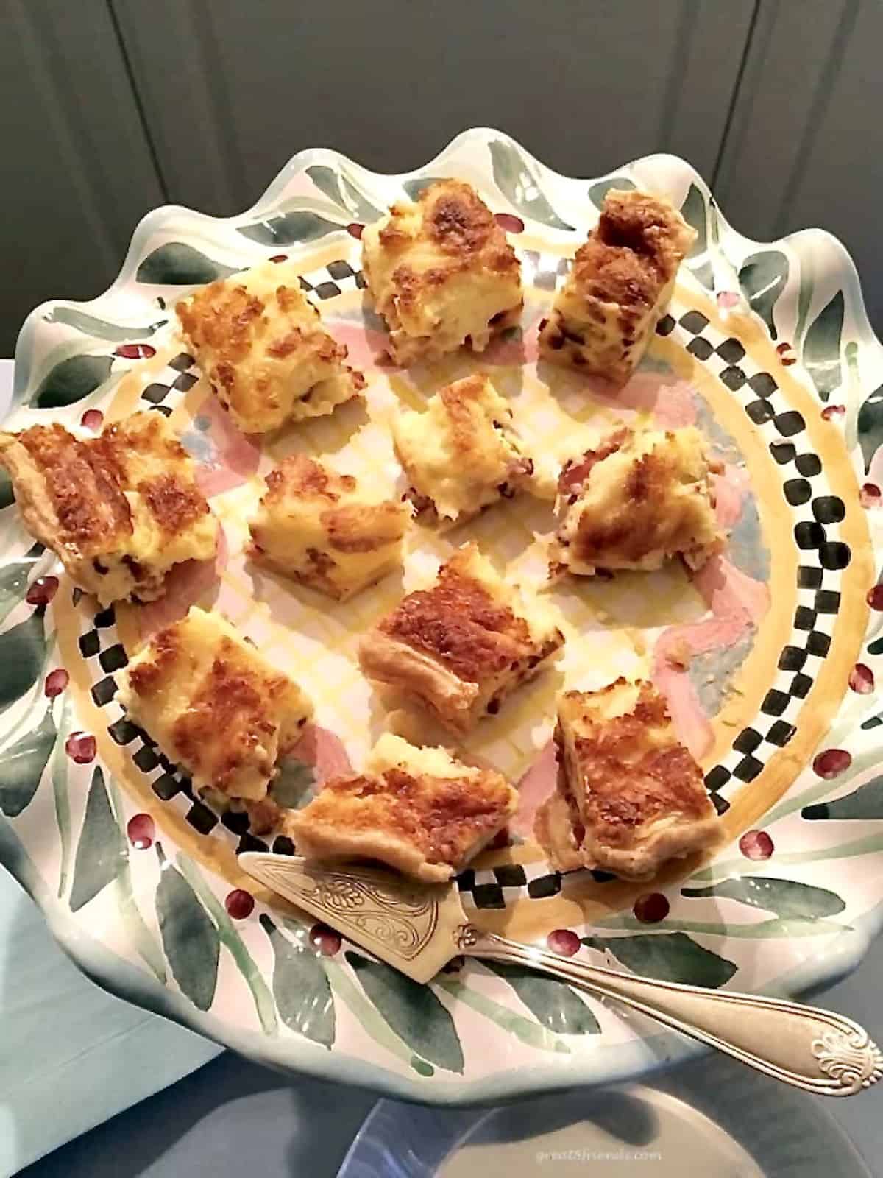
**Question:** What depth does the camera see the engraved spatula blade near [371, 907] at in cm?
**Answer:** 45.7 centimeters.

**Question:** Tell me the distance between the camera and point [362, 396]. In cm, please.
**Answer:** 55.1 centimeters.

**Question:** Using depth, how far is point [45, 691] from point [349, 873] in cm?
**Answer:** 10.5 centimeters.

**Question:** Between the engraved spatula blade near [371, 907] and point [463, 482], how far is it in cm?
**Answer:** 13.1 centimeters.

**Question:** Give the depth of the quiche square near [406, 813] relative to the camera. In cm, please.
**Answer:** 46.1 centimeters.

**Question:** Checking: how far is point [45, 691] from my camera right now in cm?
**Answer:** 49.8 centimeters.

**Question:** Distance of point [349, 873] from the lens in cm?
**Answer:** 46.0 centimeters.

